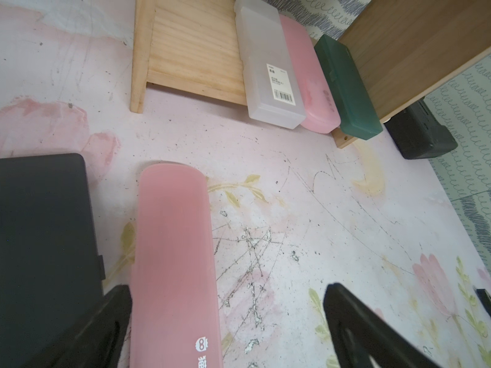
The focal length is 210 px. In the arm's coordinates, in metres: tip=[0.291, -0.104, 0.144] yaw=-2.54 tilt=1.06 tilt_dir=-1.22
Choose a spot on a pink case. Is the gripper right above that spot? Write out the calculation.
Pink case: pixel (175, 311)
Going straight down, the gripper lands at: (178, 302)
Error right in the picture ≈ -0.002 m
Error up in the picture ≈ -0.006 m
Picture right, in the arm's axes = (cos(yaw), sin(yaw)) = (cos(-2.54), sin(-2.54)) = (-0.824, -0.566)
Picture up, in the arm's axes = (-sin(yaw), cos(yaw)) = (0.566, -0.824)
Move = error right · picture right + error up · picture up = -0.002 · (-0.824, -0.566) + (-0.006) · (0.566, -0.824) = (-0.002, 0.006) m
New position = tip + move = (0.291, -0.104) + (-0.002, 0.006) = (0.289, -0.098) m
Distance to move = √((-0.002)² + 0.006²) = 0.006 m
Lined up (within 0.02 m)? 0.006 < 0.02, so yes
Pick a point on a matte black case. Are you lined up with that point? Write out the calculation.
Matte black case: pixel (38, 270)
Going straight down, the gripper lands at: (178, 302)
Error right in the picture ≈ -0.105 m
Error up in the picture ≈ 0.017 m
Picture right, in the arm's axes = (cos(yaw), sin(yaw)) = (cos(-2.54), sin(-2.54)) = (-0.824, -0.566)
Picture up, in the arm's axes = (-sin(yaw), cos(yaw)) = (0.566, -0.824)
Move = error right · picture right + error up · picture up = -0.105 · (-0.824, -0.566) + 0.017 · (0.566, -0.824) = (0.096, 0.045) m
New position = tip + move = (0.291, -0.104) + (0.096, 0.045) = (0.387, -0.059) m
Distance to move = √(0.096² + 0.045²) = 0.106 m
Lined up (within 0.02 m)? 0.106 ≥ 0.02, so no
